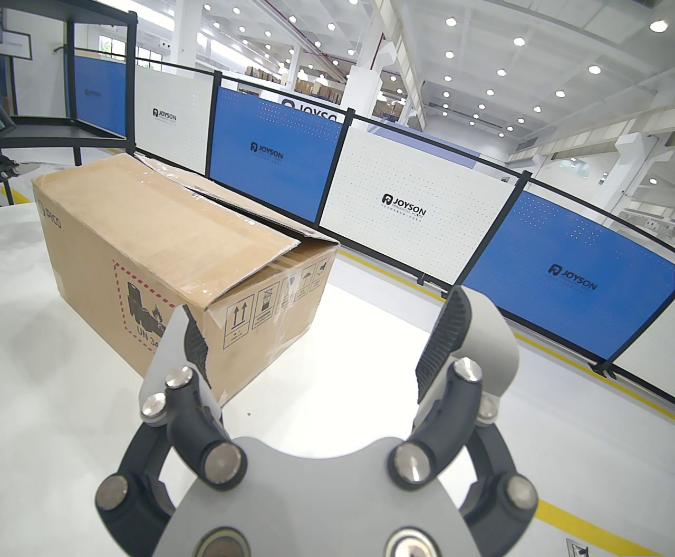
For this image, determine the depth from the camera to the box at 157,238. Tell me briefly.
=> 22.6 cm from the camera.
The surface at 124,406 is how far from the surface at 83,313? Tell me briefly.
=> Approximately 13.3 cm.
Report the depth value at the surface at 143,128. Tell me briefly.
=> Estimated at 291.3 cm.
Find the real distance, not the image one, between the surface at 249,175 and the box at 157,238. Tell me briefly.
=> Straight line: 290.0 cm.
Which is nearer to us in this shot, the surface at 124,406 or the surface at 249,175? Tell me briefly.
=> The surface at 124,406.
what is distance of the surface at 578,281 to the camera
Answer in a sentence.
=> It's 202.2 cm away.
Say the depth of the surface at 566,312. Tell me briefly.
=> Approximately 213.2 cm.
